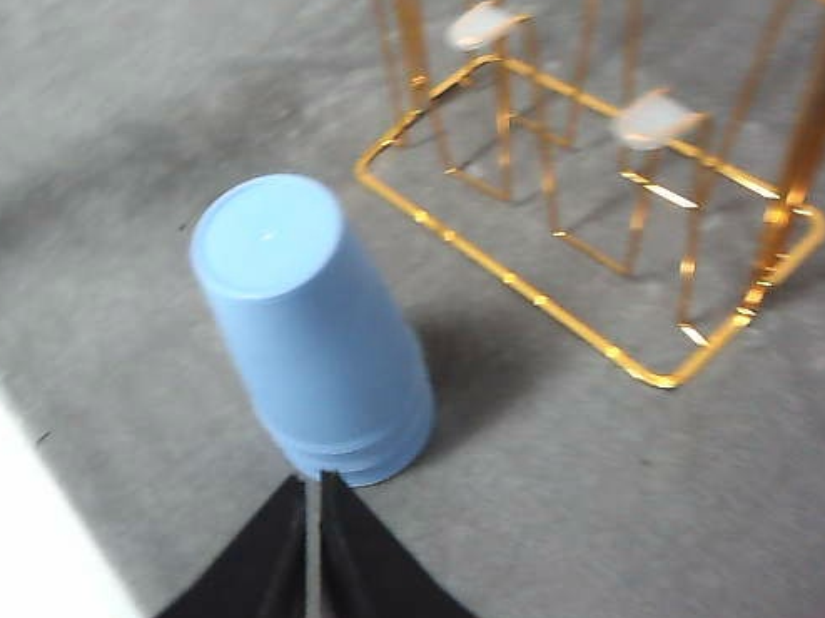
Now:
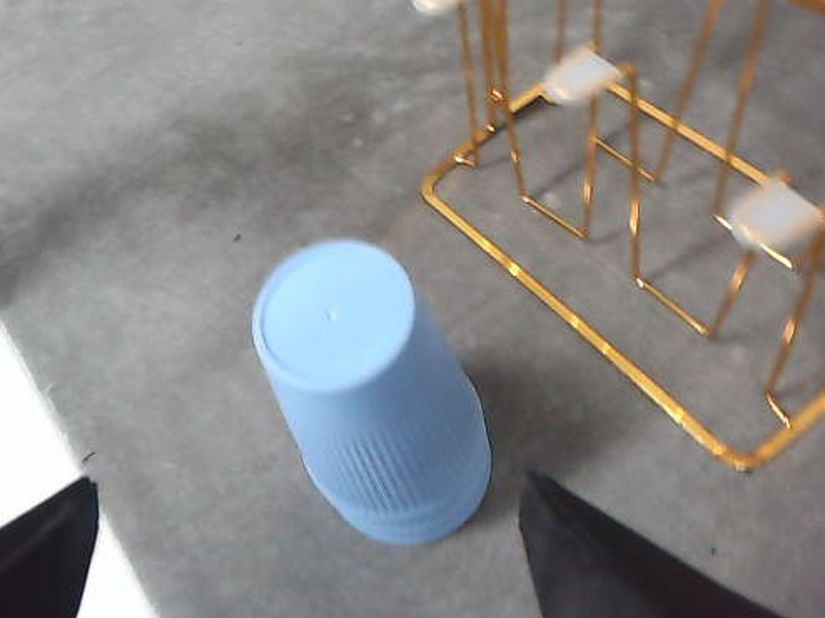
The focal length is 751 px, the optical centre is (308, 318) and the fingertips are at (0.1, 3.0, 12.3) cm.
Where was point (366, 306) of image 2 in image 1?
[297, 226]
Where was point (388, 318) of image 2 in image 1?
[317, 230]
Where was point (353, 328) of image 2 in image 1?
[285, 243]
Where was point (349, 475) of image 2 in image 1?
[293, 399]
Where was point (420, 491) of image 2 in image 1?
[363, 418]
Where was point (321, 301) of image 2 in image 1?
[256, 224]
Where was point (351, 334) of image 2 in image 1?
[284, 249]
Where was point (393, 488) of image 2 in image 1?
[336, 413]
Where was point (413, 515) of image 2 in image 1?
[360, 445]
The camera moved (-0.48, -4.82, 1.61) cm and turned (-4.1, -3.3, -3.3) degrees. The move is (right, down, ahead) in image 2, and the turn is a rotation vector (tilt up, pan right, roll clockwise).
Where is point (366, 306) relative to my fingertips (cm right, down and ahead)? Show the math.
In image 1: (297, 226)
Lens distortion: small
With the camera's turn undone = (297, 226) rotated by (4.1, 3.3, 3.3) degrees = (347, 172)
Shift in y = 172 - 306 = -134 px
Pixels from centre = 172 - 318 = -146 px
Depth = (focal length * move down - pixels from centre * move ahead) / shift = (751 * (-4.82) - (-146) * 1.61) / (-134) = (-3619.82 - (-235.06)) / (-134) = -3384.76 / (-134) = 25.3 cm
Right of the camera = (x - centre x) * depth / focal length = (366 - 308) * 25.3 / 751 = 2.0 cm
Down from the camera = (y - centre y) * depth / focal length = (306 - 318) * 25.3 / 751 = -0.4 cm
From the fingertips = (right, down, depth) - fingertips = (2.0, -0.4, 25.3) - (0.1, 3.0, 12.3) = (1.9, -3.4, 13.0) cm
Between the fingers? no
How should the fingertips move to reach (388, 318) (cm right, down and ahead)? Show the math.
In image 1: (317, 230)
Lens distortion: small
With the camera's turn undone = (317, 230) rotated by (4.1, 3.3, 3.3) degrees = (367, 177)
Shift in y = 177 - 318 = -141 px
Pixels from centre = 177 - 318 = -141 px
Depth = (focal length * move down - pixels from centre * move ahead) / shift = (751 * (-4.82) - (-141) * 1.61) / (-141) = (-3619.82 - (-227.01)) / (-141) = -3392.81 / (-141) = 24.1 cm
Right of the camera = (x - centre x) * depth / focal length = (388 - 308) * 24.1 / 751 = 2.6 cm
Down from the camera = (y - centre y) * depth / focal length = (318 - 318) * 24.1 / 751 = 0.0 cm
From the fingertips = (right, down, depth) - fingertips = (2.6, 0.0, 24.1) - (0.1, 3.0, 12.3) = (2.5, -3.0, 11.8) cm
Between the fingers? no
